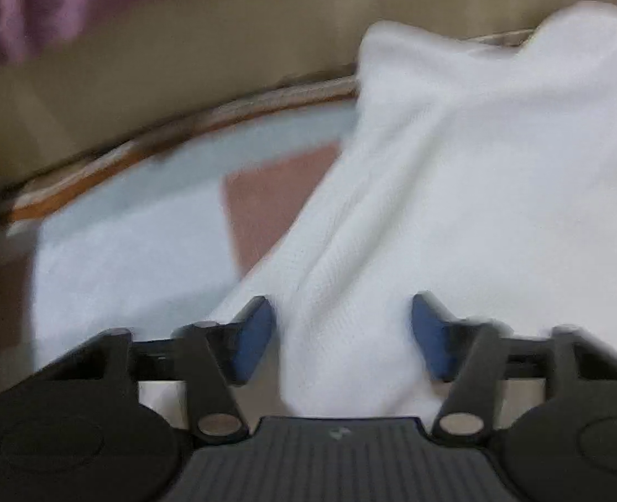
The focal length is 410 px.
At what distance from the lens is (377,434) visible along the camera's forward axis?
0.063 m

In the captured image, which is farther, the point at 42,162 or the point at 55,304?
the point at 42,162

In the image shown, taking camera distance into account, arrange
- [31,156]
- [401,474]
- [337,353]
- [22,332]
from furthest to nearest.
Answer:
[31,156] → [22,332] → [337,353] → [401,474]

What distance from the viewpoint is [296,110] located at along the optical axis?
27.7cm

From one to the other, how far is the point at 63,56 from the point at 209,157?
0.397 feet

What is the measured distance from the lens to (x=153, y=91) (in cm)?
25.4

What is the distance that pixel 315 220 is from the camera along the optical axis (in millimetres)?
189

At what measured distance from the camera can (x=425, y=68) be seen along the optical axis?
0.221m

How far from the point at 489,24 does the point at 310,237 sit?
227 millimetres

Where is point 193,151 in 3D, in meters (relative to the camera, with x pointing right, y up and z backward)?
(-0.078, 0.066, -0.268)

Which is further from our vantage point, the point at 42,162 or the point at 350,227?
the point at 42,162

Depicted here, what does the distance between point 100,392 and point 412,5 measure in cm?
28.0

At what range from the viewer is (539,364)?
0.083 metres

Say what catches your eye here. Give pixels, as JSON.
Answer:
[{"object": "white knit garment", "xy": [500, 177]}]

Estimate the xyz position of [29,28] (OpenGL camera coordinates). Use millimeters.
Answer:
(-169, 125, -178)

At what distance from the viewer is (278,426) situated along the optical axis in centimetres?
6.5

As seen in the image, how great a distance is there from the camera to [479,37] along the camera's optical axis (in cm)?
27.0

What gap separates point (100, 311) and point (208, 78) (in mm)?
164
